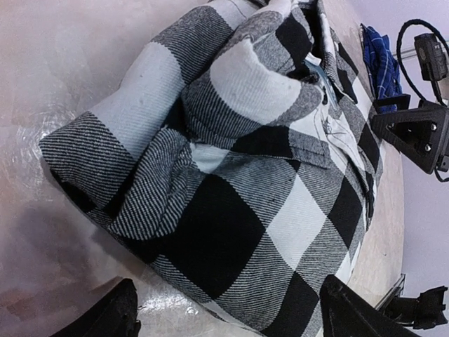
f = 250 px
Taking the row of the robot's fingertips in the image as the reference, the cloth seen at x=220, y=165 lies above it.
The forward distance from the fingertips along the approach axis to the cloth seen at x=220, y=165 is 2.9 cm.
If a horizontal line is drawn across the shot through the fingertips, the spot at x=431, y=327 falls below it.
